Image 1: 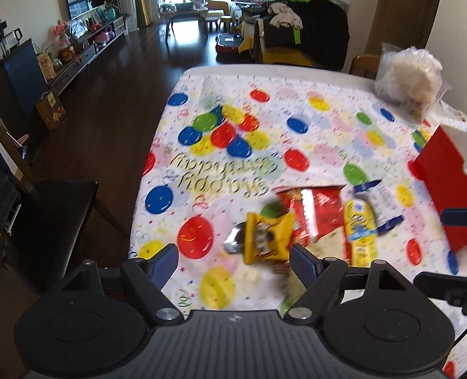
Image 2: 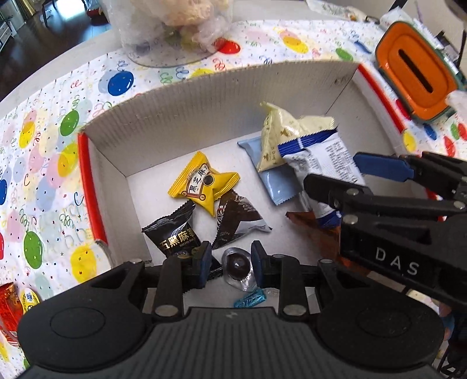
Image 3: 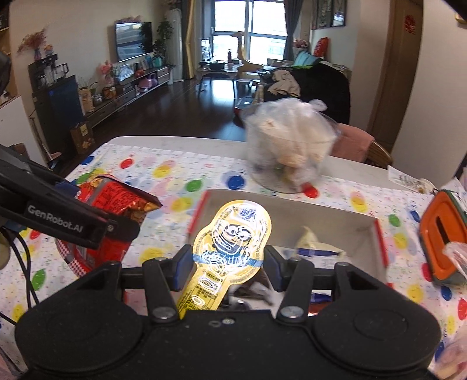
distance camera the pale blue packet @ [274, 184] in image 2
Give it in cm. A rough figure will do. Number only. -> 22
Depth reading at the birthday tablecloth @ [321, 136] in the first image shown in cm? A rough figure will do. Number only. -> 37
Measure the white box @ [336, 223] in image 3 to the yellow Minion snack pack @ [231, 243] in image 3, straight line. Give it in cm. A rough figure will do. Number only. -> 24
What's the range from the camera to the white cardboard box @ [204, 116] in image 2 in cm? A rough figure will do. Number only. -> 19
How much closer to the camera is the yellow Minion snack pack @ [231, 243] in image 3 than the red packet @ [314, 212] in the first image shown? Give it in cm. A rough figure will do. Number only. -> 10
